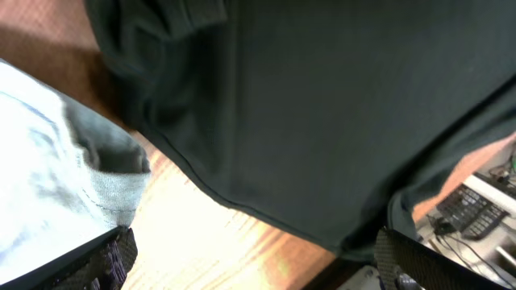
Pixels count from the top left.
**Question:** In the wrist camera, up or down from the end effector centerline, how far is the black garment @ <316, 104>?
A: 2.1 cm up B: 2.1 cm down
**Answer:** A

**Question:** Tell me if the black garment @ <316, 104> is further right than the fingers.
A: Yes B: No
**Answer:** A

